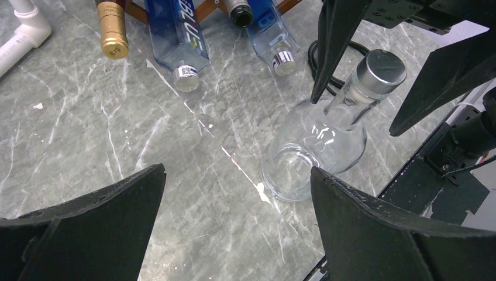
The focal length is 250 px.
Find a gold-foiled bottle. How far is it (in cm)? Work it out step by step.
Location: (112, 39)
Edges: (100, 30), (124, 28)
Apparent size = √((124 - 100)² + (30 - 28)²) = 24 px
Real size ≈ 2.6 cm
Distance from the camera = focal length · real size / apparent size = 250 · 2.6 / 24 = 27.1 cm
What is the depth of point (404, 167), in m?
0.43
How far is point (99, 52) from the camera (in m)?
0.44
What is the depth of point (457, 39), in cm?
61.6
